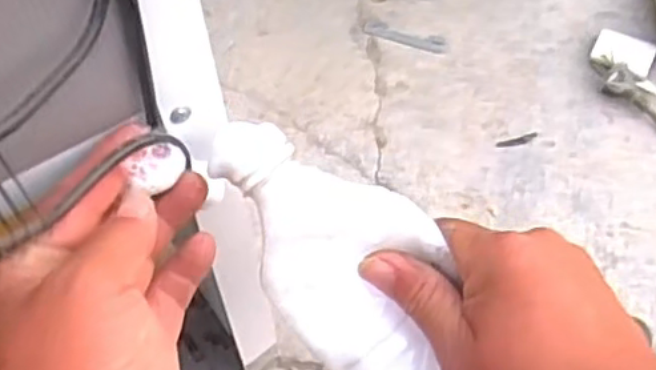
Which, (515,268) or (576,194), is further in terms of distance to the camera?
(576,194)

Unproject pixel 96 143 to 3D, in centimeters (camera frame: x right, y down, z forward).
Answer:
(-9.9, -1.8, 35.2)

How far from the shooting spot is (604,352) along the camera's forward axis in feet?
1.077

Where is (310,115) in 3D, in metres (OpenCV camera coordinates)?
(-0.017, -0.070, 0.825)

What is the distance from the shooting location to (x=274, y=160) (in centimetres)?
37.1

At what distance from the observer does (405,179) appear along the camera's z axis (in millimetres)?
767

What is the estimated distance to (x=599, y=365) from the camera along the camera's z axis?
325 mm

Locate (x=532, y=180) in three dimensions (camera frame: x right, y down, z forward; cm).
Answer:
(19.2, -0.4, 75.8)

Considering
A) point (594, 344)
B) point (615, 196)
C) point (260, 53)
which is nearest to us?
point (594, 344)

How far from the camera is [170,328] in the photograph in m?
0.380

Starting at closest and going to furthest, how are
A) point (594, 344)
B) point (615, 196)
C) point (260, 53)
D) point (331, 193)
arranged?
point (594, 344)
point (331, 193)
point (615, 196)
point (260, 53)

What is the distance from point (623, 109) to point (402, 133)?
222 mm

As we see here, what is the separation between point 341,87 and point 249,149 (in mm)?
483

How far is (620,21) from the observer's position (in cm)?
87.7

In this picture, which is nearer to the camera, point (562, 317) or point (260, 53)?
point (562, 317)

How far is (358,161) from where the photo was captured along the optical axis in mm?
779

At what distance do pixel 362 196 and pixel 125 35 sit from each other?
4.97 inches

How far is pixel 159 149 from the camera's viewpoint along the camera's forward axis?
0.367 metres

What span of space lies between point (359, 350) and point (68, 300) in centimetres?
15.0

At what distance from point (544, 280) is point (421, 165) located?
1.439ft

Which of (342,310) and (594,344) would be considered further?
(342,310)

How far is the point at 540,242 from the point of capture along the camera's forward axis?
1.163 ft

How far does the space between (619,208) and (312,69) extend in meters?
0.342
